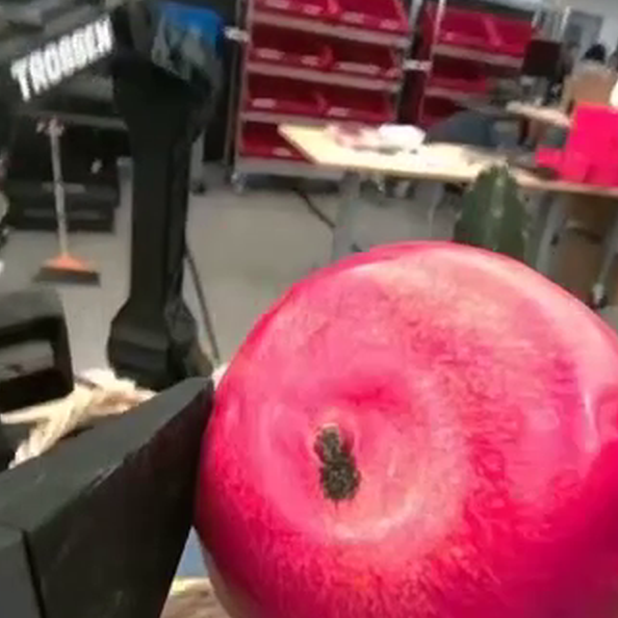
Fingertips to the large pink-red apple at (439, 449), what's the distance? 2.7 centimetres
